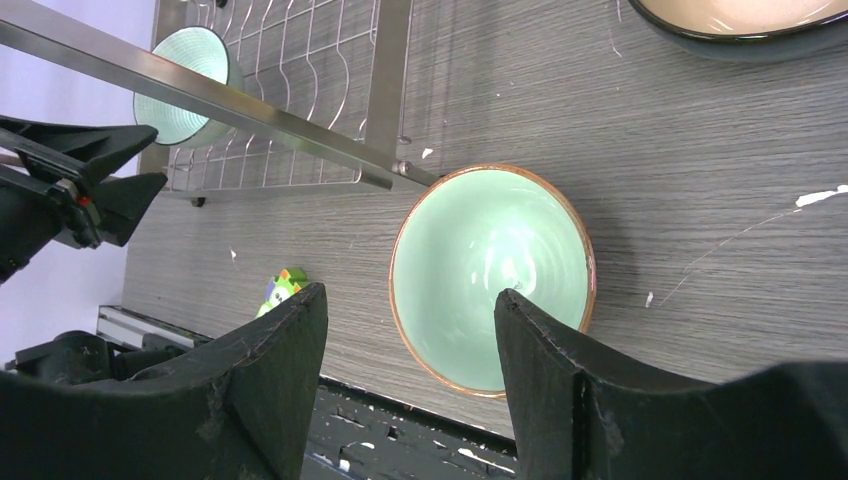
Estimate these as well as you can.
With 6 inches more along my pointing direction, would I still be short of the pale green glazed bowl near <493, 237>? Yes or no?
No
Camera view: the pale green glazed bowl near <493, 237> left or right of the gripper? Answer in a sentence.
Pretty sure it's right.
